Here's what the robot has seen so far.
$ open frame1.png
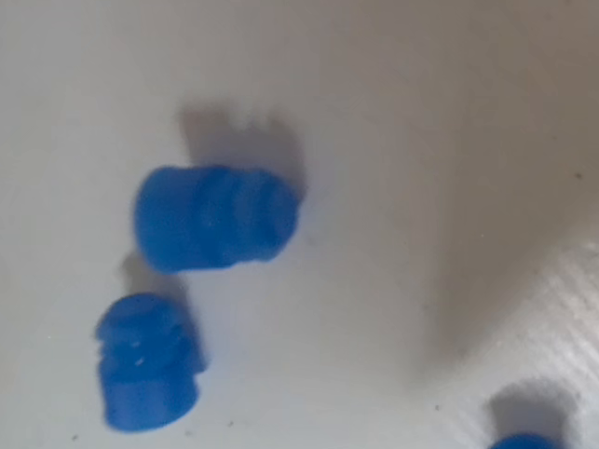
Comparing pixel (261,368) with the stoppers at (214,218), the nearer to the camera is the stoppers at (214,218).
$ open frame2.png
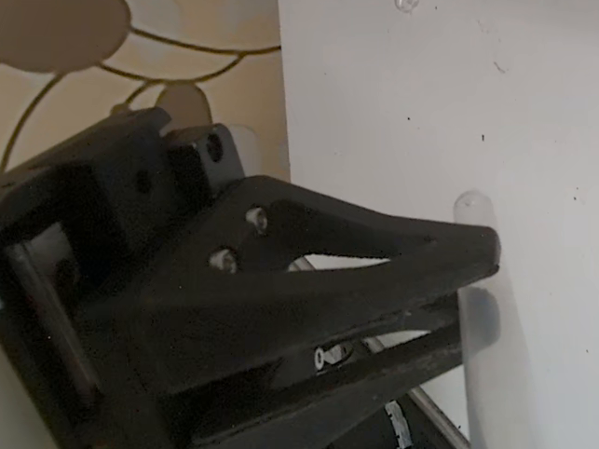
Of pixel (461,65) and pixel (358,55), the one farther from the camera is pixel (358,55).
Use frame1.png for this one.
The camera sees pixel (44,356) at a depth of 169 millimeters.
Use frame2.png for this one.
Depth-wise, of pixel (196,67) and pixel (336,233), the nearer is pixel (336,233).
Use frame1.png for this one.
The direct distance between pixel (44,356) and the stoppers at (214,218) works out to 80 millimeters.
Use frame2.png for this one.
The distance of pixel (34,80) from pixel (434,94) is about 402 millimeters.
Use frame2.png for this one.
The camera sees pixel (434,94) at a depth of 368 millimeters.
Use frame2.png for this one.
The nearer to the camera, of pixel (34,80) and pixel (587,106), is pixel (587,106).
